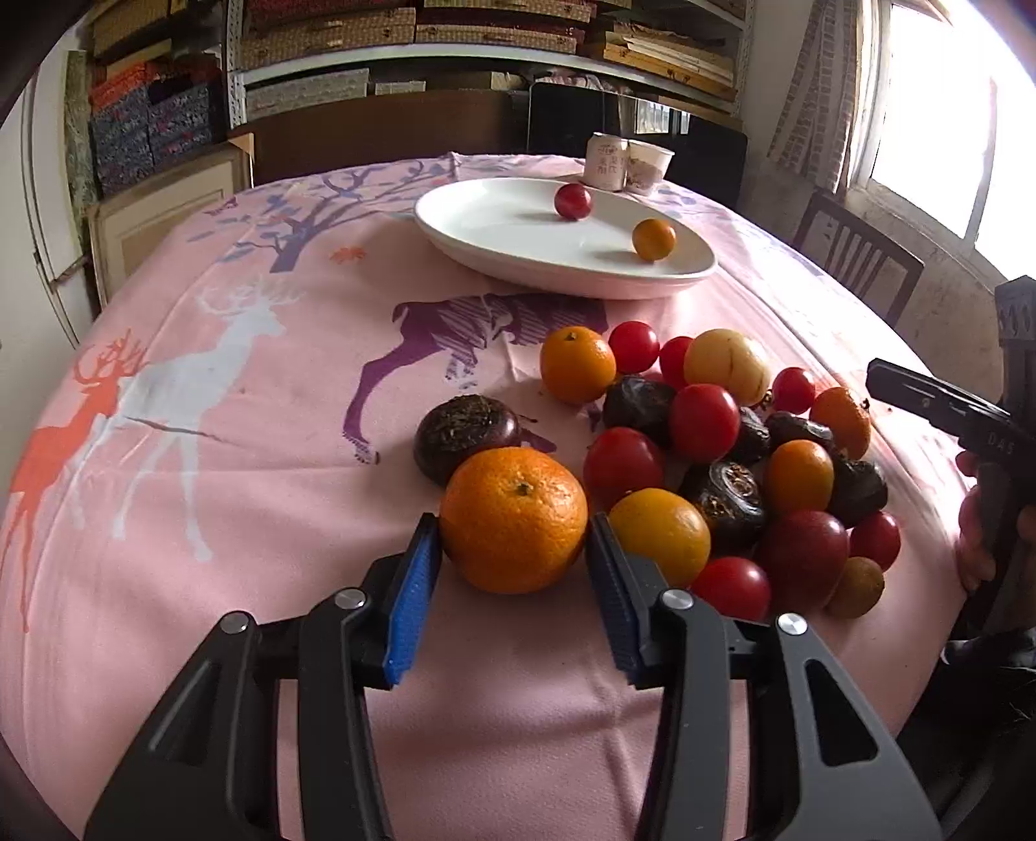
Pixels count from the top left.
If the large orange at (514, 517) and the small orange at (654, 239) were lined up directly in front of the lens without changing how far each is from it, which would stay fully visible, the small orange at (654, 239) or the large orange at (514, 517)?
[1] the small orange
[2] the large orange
2
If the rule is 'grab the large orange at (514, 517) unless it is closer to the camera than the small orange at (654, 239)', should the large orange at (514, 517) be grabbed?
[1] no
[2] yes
1
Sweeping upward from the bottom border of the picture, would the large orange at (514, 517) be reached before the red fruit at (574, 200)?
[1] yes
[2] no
1
